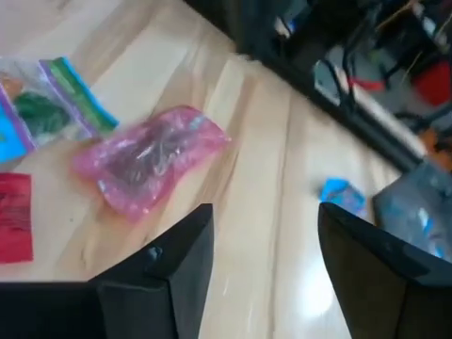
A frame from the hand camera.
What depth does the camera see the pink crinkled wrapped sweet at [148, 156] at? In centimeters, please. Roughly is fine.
That's 23cm.
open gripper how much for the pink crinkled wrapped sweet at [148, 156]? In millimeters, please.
Close to 54mm.
